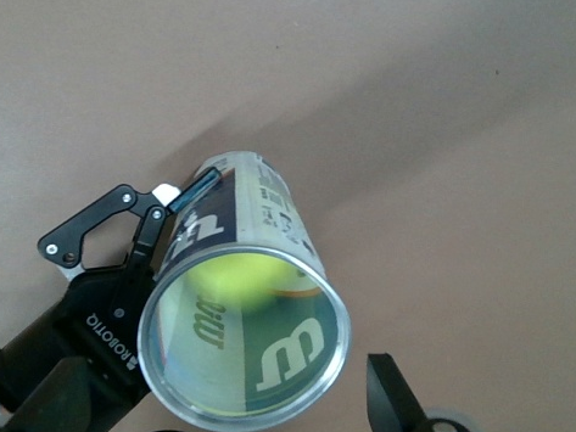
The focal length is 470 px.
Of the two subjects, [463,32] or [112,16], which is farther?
[463,32]

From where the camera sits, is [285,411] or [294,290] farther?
[294,290]

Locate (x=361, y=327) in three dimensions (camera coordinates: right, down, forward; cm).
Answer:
(6.3, 9.7, 41.8)

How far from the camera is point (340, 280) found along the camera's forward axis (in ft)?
1.316

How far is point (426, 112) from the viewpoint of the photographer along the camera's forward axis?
14.28 inches

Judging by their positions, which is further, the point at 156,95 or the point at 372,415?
the point at 156,95

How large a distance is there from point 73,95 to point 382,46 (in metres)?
0.228

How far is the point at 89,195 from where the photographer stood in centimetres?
35.2

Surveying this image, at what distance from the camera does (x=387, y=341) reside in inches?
16.78

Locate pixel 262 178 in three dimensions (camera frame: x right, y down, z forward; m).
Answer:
(-0.015, -0.022, 0.273)

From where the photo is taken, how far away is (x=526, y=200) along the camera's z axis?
1.301 ft

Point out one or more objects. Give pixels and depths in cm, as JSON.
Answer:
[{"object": "can", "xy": [275, 220], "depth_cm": 20.1}]

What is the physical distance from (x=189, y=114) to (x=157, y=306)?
20.5 centimetres

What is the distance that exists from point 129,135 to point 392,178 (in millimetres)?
205

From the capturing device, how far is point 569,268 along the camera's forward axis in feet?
1.386

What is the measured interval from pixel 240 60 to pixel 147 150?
9.6 cm

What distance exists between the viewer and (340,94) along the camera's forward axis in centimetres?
35.0

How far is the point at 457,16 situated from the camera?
0.342 meters
